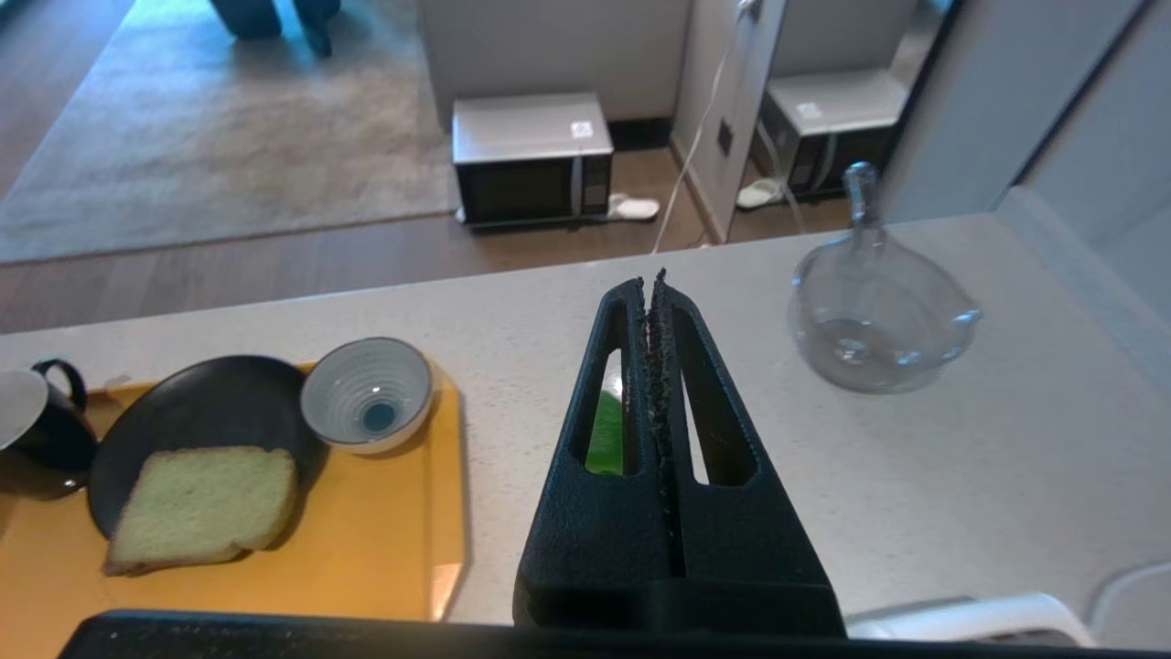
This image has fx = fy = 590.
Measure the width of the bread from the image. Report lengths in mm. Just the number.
139
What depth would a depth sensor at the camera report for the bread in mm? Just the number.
492
